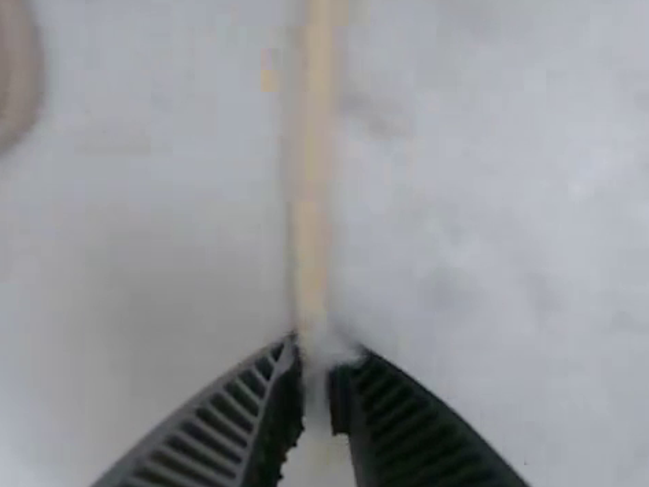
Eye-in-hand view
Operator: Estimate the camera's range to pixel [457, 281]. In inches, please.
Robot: That's 4.7 in.
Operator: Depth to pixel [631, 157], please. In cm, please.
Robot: Roughly 10.8 cm.
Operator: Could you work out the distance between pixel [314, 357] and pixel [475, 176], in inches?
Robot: Roughly 1.9 in in a straight line.
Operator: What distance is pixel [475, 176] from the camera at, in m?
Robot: Roughly 0.111 m.
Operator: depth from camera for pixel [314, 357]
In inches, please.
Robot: I'd say 5.0 in.
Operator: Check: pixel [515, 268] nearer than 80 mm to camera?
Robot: no
